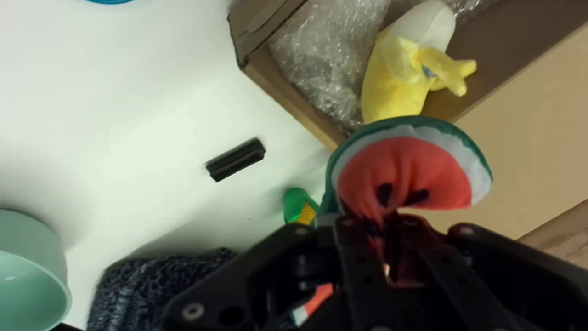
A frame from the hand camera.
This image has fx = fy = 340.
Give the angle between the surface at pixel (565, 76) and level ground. 6 deg
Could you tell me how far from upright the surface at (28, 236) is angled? 22 deg
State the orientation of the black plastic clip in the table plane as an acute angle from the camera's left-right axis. 24 deg
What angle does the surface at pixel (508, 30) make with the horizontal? 87 deg
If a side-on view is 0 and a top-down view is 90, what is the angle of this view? 50 deg
